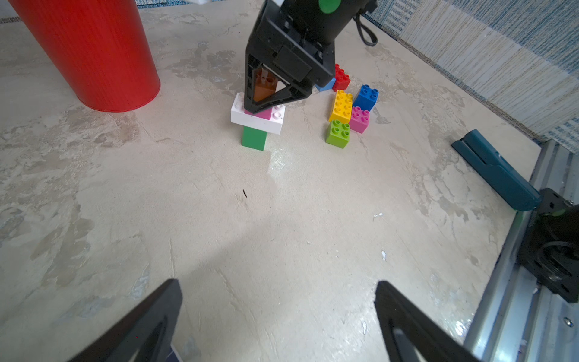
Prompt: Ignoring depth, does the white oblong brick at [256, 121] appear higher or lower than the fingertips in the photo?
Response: higher

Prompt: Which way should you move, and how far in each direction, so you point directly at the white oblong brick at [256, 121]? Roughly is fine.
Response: left by 31 mm, then up by 32 mm

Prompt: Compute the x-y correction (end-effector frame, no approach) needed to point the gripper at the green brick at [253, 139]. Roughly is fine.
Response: left by 38 mm, then up by 4 mm

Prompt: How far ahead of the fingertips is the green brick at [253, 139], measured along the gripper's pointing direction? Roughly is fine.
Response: 205 mm

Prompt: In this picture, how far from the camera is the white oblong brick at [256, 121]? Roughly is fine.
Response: 249 mm

